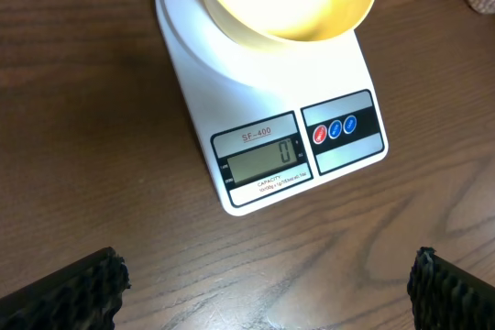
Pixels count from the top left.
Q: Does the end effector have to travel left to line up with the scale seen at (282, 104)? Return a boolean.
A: false
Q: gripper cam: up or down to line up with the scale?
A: up
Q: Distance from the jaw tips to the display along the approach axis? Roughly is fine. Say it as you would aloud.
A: thirteen centimetres
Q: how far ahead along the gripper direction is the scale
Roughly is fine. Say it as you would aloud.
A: fifteen centimetres
